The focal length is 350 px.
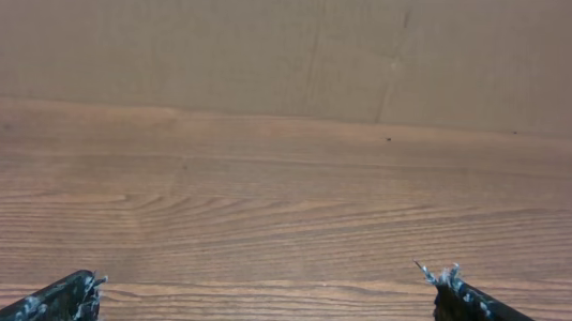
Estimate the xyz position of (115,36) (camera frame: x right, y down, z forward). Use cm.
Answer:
(-26.4, -19.1, 52.9)

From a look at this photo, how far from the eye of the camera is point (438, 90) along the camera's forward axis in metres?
0.66

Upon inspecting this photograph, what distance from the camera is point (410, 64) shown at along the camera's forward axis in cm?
62.5

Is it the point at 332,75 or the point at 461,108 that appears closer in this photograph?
the point at 332,75

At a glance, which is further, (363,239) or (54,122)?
(54,122)

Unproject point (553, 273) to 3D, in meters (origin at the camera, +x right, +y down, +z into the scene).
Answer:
(0.282, 0.120, 0.373)

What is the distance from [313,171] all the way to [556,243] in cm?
30.1

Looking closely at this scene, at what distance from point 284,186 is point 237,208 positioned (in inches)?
2.96

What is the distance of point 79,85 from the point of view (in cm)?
55.5

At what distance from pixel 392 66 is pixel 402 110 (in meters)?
0.09

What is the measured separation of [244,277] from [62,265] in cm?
15.6

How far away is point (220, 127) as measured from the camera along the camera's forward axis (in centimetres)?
55.4

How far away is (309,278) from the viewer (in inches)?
12.48

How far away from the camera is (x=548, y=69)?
670 mm

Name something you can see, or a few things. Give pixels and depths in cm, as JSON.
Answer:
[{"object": "brown panel", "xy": [251, 41], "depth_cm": 56.4}]

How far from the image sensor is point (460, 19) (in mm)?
600

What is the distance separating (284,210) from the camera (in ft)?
1.30

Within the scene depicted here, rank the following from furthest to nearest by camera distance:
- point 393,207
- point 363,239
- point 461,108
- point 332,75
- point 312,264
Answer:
1. point 461,108
2. point 332,75
3. point 393,207
4. point 363,239
5. point 312,264
